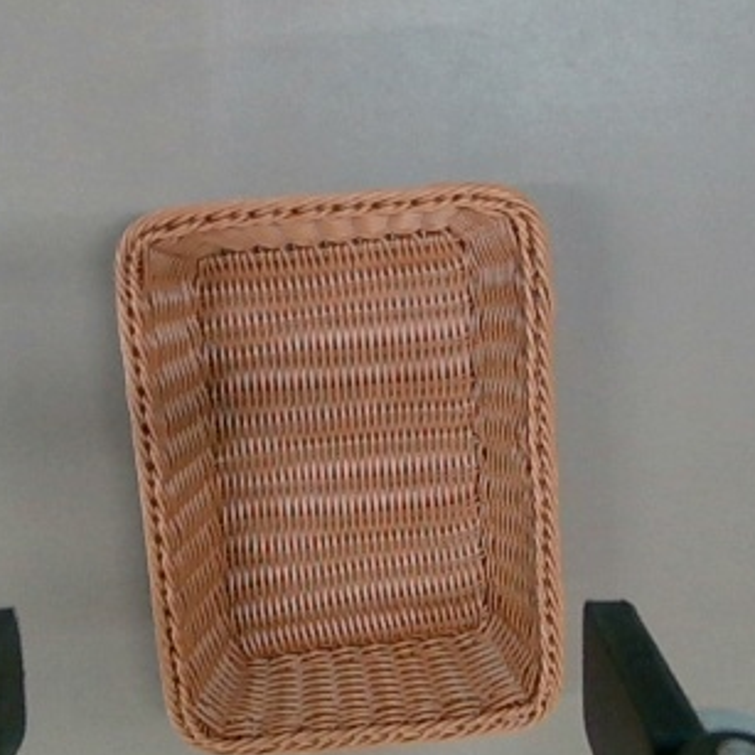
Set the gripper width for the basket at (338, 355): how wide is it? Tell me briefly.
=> Roughly 240 mm.
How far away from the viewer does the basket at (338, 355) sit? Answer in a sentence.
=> That's 602 mm.
